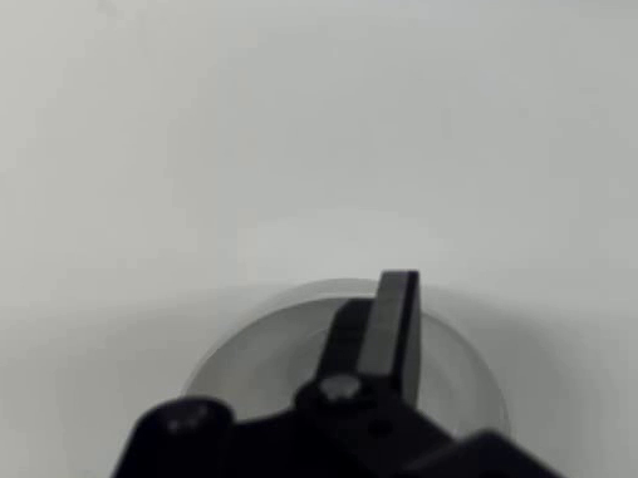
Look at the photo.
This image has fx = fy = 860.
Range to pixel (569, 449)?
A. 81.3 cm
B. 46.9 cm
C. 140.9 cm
B
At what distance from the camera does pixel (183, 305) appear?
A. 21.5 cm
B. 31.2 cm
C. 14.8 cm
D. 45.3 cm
D
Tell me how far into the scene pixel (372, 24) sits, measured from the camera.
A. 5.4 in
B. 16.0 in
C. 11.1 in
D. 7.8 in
B
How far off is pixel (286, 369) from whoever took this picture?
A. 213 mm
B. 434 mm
B
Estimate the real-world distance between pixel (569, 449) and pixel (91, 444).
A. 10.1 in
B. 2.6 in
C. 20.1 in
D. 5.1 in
A
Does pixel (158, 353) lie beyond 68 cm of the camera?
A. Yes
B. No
B
